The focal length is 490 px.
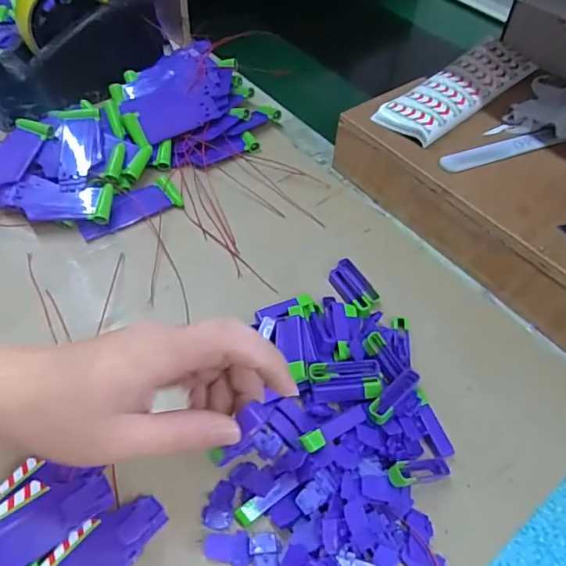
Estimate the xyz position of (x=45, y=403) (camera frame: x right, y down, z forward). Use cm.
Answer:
(-10.5, 5.3, 21.5)

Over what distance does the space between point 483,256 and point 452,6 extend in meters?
0.500

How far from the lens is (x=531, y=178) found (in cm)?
38.8

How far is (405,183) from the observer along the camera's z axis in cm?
41.2

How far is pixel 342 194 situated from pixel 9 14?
1.492ft

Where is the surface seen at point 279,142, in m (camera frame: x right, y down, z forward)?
(-0.004, -0.142, 0.491)

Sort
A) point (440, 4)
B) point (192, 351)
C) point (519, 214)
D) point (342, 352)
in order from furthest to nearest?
point (440, 4), point (519, 214), point (342, 352), point (192, 351)

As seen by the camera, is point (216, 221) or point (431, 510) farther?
point (216, 221)

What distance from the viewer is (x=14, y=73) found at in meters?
0.464

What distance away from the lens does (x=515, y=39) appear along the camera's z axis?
483 mm

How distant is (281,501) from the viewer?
0.281 meters

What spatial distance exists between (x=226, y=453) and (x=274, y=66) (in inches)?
18.23

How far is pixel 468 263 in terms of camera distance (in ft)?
1.315

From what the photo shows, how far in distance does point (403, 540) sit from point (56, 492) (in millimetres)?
199

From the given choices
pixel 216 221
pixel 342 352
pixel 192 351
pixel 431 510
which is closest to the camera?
pixel 192 351

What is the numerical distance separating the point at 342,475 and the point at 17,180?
357 mm

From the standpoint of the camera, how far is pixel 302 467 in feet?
0.929

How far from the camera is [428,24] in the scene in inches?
27.89

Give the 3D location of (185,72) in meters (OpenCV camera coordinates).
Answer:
(-0.098, -0.211, 0.487)

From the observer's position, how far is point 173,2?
1.865ft

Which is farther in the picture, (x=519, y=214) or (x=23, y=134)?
(x=23, y=134)

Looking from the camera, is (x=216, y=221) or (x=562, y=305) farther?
(x=216, y=221)

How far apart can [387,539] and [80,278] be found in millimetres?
288
